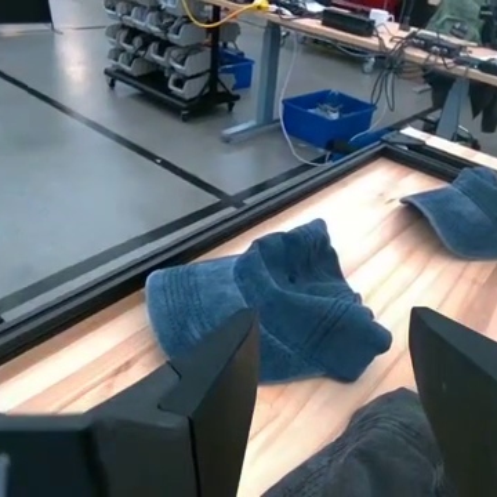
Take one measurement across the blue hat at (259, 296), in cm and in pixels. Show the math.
Actual size ≈ 12.1 cm
Edges: (245, 250), (287, 381)
Size in pixels = √((287 - 245)² + (381 - 250)²) = 138 px
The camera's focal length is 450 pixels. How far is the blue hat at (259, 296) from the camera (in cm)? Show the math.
Depth = focal length × actual size / size in pixels = 450 × 12.1 / 138 = 39.5 cm
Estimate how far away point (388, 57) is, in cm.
204.3
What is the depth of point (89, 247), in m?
1.873
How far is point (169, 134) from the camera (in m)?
2.917
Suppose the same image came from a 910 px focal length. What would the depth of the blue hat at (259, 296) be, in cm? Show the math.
Depth = focal length × actual size / size in pixels = 910 × 12.1 / 138 = 79.8 cm
